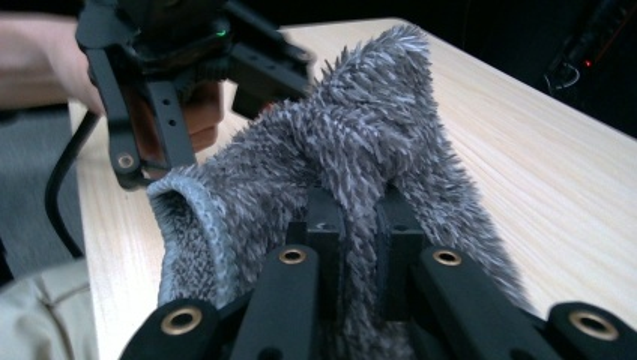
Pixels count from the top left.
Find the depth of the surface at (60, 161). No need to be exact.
about 11 in

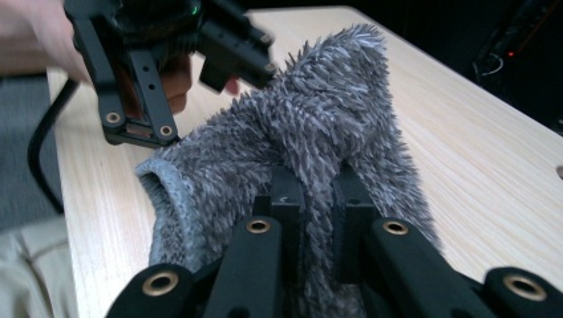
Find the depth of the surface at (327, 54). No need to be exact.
about 3 in

